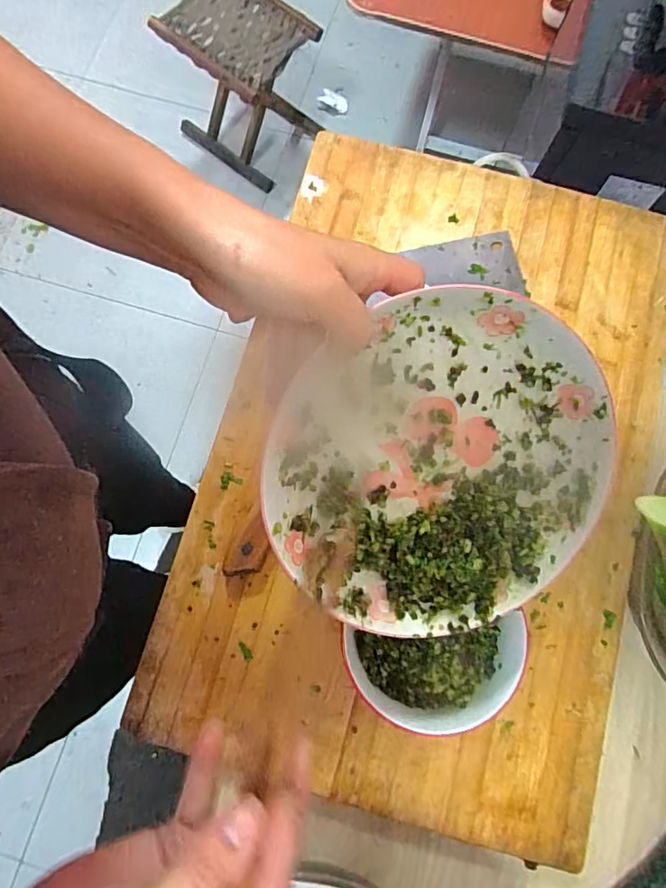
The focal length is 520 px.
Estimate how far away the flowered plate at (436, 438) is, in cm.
29.6
